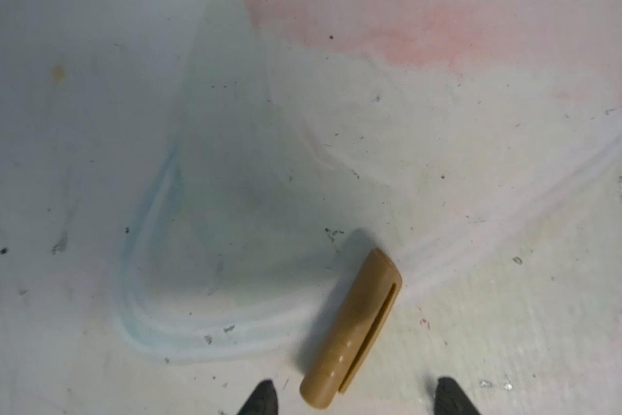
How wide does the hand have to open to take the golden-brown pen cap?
Approximately 0.7 in

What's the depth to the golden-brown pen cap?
Approximately 4.9 in

